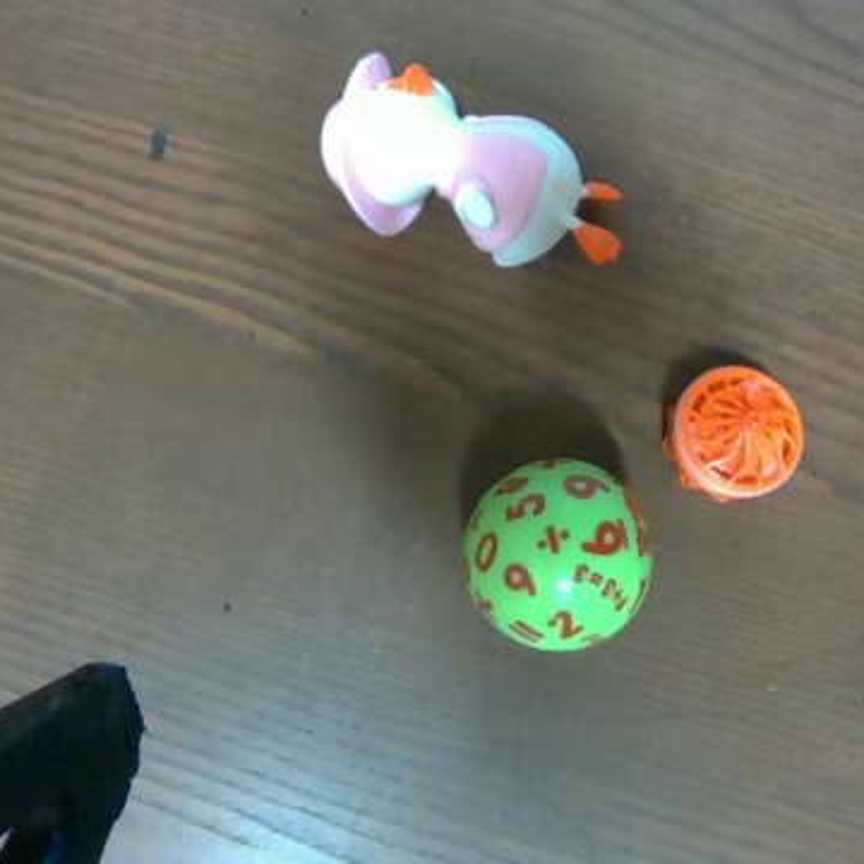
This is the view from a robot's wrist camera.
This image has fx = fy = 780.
> What's the distance from the claw tips to the green numbered ball located at 555,548, in inches? Reply in plain English.
6.0 inches, roughly.
